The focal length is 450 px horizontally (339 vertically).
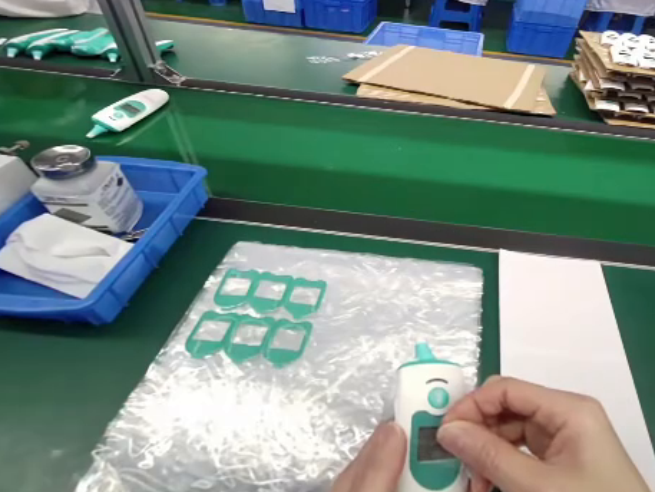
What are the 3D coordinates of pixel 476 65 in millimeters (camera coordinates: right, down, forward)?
(296, -481, 799)

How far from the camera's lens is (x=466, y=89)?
720mm

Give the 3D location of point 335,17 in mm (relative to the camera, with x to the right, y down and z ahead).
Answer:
(4, -1971, 2633)

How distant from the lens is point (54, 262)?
490 millimetres

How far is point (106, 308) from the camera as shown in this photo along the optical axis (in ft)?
1.50

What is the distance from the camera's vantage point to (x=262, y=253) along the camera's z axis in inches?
18.48

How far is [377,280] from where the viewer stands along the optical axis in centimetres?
44.5

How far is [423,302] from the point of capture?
0.43 metres

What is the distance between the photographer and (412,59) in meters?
0.82

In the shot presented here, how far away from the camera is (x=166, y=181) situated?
0.53 meters

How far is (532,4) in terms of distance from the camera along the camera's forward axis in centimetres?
207.2

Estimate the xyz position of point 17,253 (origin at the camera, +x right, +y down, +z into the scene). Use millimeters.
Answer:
(-261, -2, 487)
